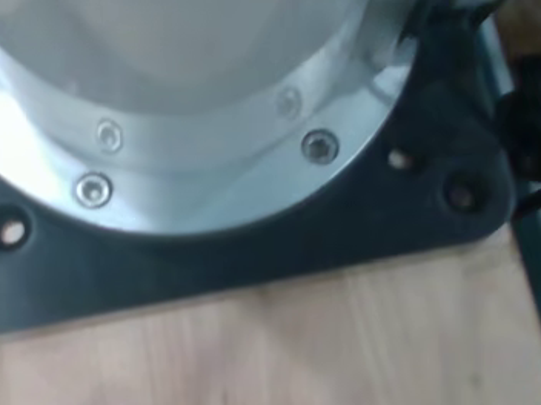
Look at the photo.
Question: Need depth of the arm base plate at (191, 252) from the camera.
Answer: 22.1cm.

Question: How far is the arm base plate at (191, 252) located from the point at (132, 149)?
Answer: 3.2cm.

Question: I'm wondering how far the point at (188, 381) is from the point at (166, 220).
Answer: 3.9cm.

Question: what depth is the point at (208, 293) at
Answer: 22.2cm.

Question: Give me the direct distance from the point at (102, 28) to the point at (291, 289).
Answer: 9.6cm.

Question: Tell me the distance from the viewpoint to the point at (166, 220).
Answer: 21.1cm.

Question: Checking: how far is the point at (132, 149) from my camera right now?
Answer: 20.1cm.

